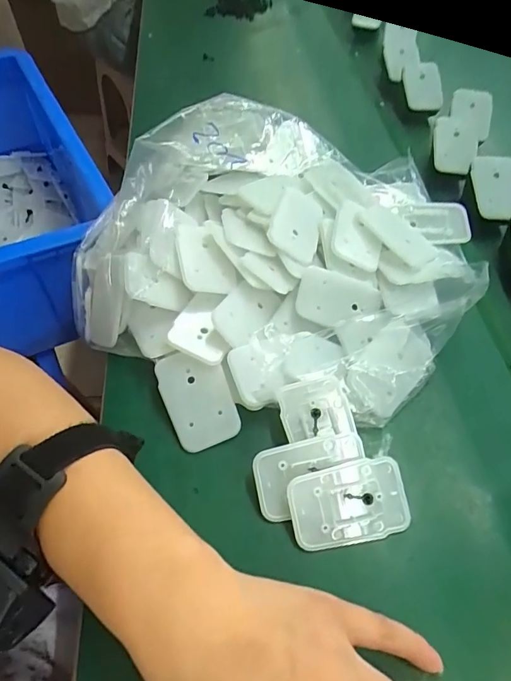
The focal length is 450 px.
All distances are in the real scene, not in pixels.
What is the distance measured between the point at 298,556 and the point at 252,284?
0.603ft

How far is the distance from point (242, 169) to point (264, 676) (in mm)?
359

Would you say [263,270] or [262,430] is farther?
[263,270]

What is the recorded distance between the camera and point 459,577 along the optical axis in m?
0.26

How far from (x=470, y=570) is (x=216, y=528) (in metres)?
0.15

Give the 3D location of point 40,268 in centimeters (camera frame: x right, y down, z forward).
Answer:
(-19.0, -6.3, 40.0)

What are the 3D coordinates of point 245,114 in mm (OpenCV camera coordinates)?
(-9, -205, 411)

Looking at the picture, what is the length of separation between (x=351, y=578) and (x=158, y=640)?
0.12 meters

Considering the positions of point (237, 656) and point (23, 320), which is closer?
point (237, 656)

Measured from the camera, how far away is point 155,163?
36.9 cm

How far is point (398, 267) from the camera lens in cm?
35.7

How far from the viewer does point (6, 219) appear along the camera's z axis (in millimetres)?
546

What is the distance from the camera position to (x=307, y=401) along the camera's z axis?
299 millimetres

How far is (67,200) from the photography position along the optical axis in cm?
54.2

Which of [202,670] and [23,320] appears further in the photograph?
[23,320]

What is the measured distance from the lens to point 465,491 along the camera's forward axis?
28.0 cm

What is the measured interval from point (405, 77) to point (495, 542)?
482mm

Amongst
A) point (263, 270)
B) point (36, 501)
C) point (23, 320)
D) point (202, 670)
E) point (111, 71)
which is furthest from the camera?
point (111, 71)

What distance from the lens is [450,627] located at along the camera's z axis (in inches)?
9.63

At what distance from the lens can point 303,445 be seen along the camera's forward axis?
0.28 meters

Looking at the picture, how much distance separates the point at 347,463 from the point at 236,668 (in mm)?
128

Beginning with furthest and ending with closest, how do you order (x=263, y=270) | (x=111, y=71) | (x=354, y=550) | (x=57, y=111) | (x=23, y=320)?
1. (x=111, y=71)
2. (x=57, y=111)
3. (x=23, y=320)
4. (x=263, y=270)
5. (x=354, y=550)

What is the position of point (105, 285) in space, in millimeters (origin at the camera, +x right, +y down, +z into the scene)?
(-110, -40, 332)
